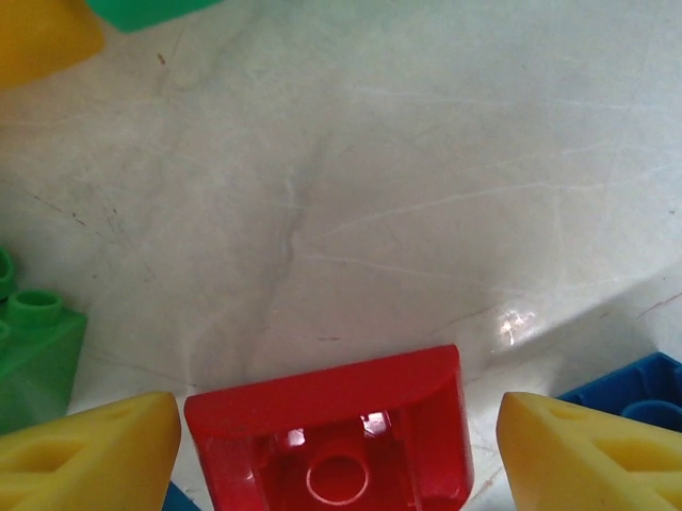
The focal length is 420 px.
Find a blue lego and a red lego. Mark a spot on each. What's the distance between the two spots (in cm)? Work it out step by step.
Blue lego: at (639, 388), depth ≈ 9.8 cm
Red lego: at (331, 427), depth ≈ 8.6 cm
Gap in the image plane ≈ 7.3 cm
Depth gap = 9.8 − 8.6 = 1.2 cm
Total distance = √(gap in the image plane² + depth gap²) = √(7.3² + 1.2²) = 7.4 cm
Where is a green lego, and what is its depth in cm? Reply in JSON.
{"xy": [37, 340], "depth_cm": 8.1}
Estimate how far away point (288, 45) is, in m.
0.085
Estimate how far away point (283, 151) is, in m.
0.090
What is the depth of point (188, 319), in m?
0.097
